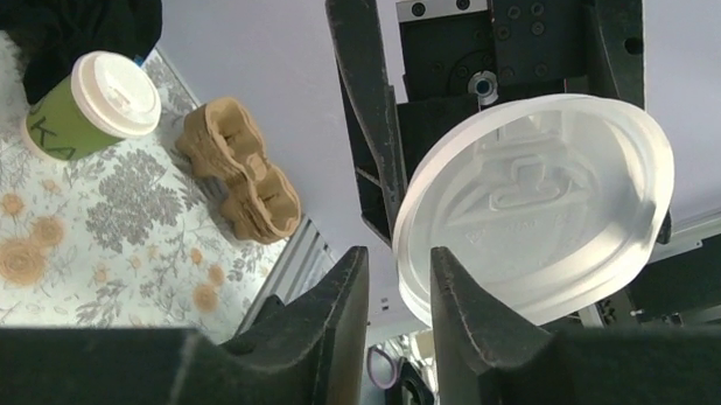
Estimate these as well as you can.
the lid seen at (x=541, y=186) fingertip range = 5 centimetres
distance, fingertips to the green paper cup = 43 centimetres
